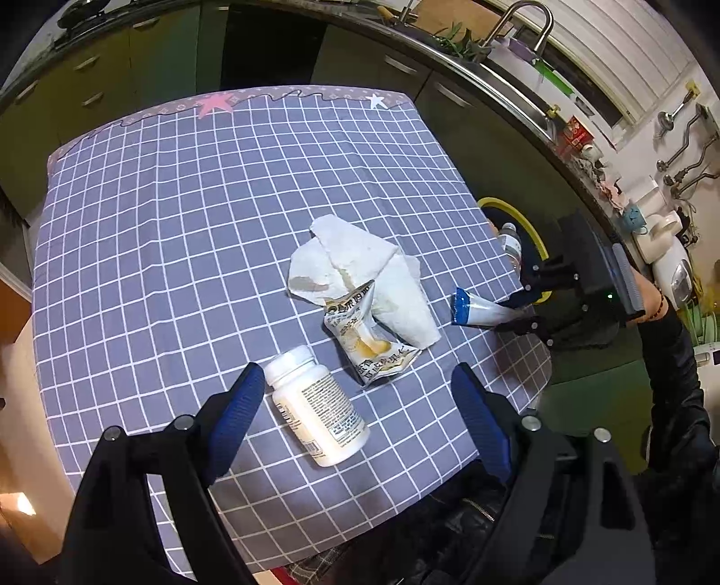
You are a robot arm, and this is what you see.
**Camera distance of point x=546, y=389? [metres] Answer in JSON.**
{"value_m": 1.147}

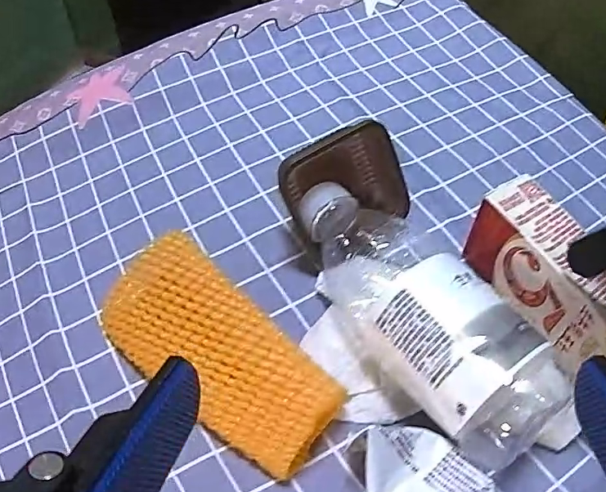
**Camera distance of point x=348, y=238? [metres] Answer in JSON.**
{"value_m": 0.281}

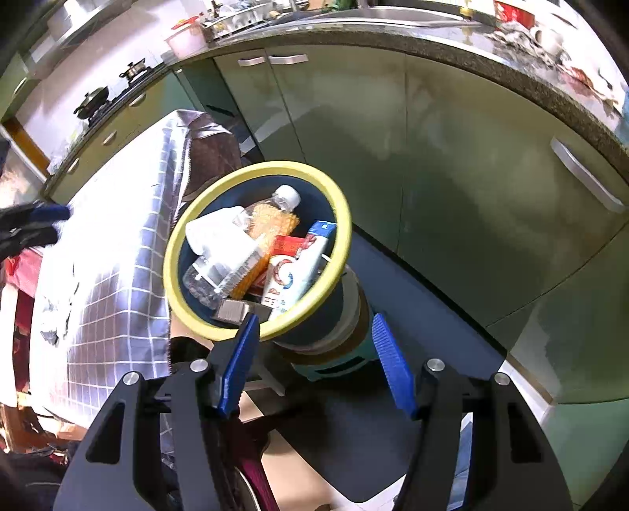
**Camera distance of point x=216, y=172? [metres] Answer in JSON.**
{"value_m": 0.594}

